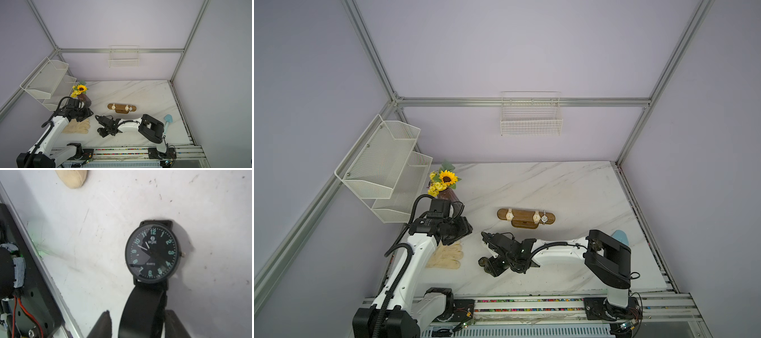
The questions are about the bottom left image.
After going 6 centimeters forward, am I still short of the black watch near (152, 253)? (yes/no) no
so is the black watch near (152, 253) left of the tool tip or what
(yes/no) no
